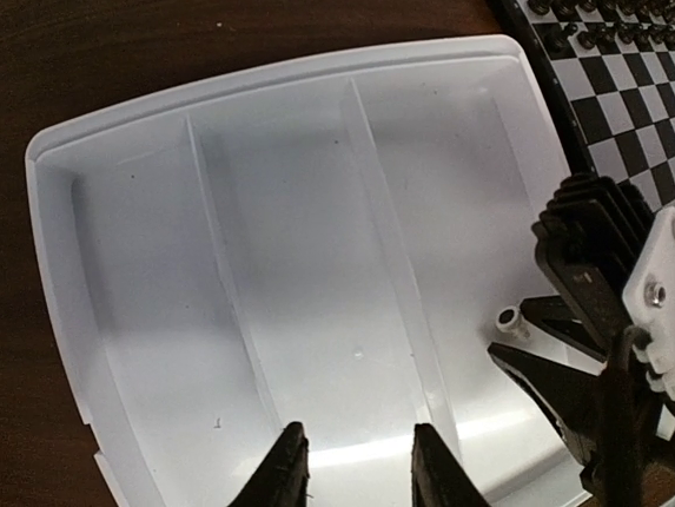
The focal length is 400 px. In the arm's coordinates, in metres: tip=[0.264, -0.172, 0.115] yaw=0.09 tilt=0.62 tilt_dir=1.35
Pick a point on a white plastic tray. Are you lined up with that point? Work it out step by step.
White plastic tray: at (295, 241)
Going straight down, the gripper lands at: (318, 373)
Gap right in the picture ≈ -0.013 m
Gap up in the picture ≈ 0.066 m
Picture right, in the arm's axes = (cos(yaw), sin(yaw)) = (cos(0.09), sin(0.09)) = (0.996, 0.090)
Picture up, in the arm's axes = (-sin(yaw), cos(yaw)) = (-0.090, 0.996)
Move = gap right × picture right + gap up × picture up = -0.013 × (0.996, 0.090) + 0.066 × (-0.090, 0.996) = (-0.019, 0.065) m
New position = tip + move = (0.264, -0.172) + (-0.019, 0.065) = (0.245, -0.107) m
Distance to move = √((-0.019)² + 0.065²) = 0.068 m
Lined up (within 0.02 m)? 0.068 ≥ 0.02, so no
